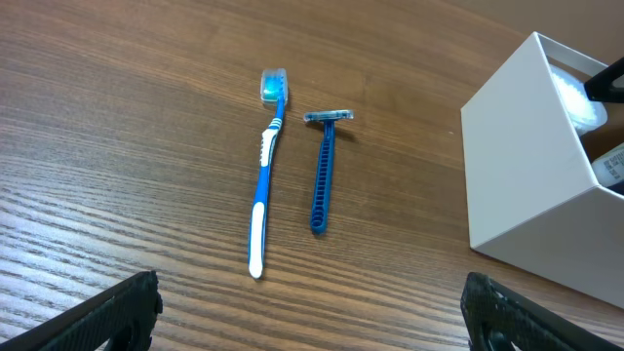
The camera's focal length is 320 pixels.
The remaining forward travel before the fingers are even with the blue-and-white toothbrush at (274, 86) is 217 millimetres.
The end-effector-frame vertical offset from the gripper line to the blue-and-white toothbrush comes out to 20 millimetres up.
To be in line with the blue disposable razor at (328, 117), the fingertips should slide 13 millimetres right.
The straight-line distance between the gripper tips and the white tube at (607, 166) is 373 millimetres.
